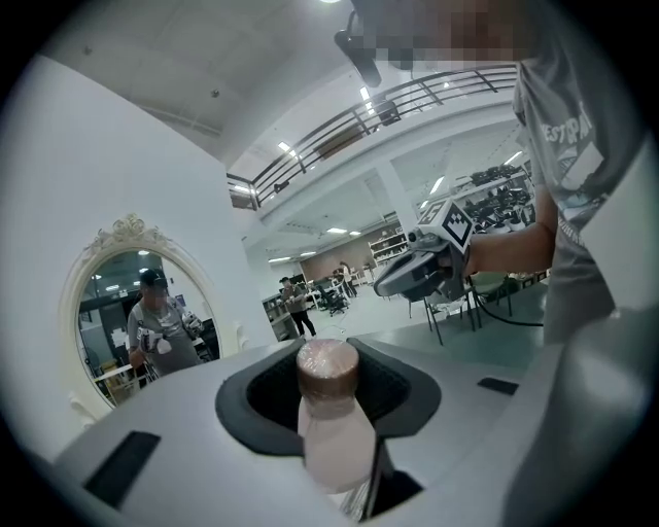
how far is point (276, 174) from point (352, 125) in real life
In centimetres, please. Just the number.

176.6

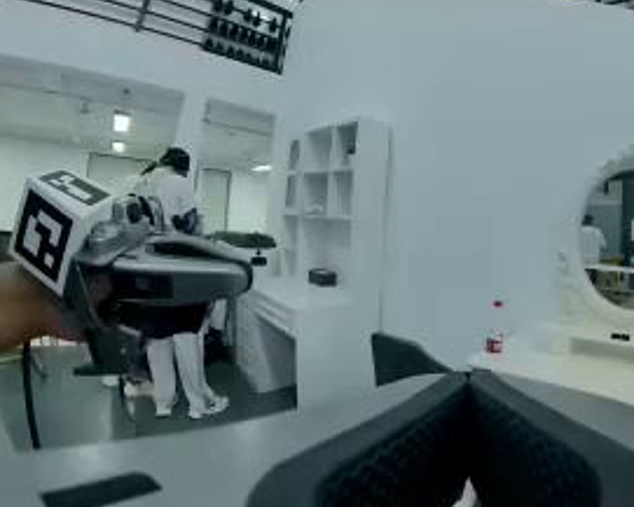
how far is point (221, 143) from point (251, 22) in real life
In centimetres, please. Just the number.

152.2

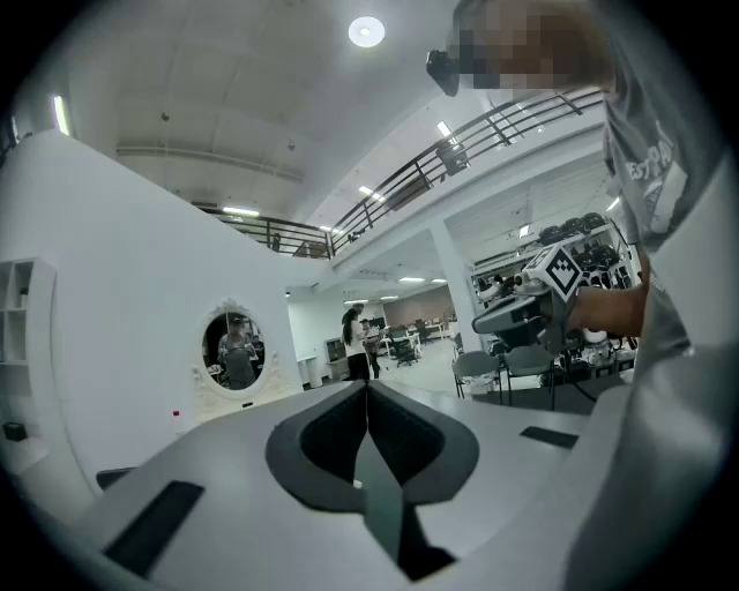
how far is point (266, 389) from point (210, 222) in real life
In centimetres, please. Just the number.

138.1

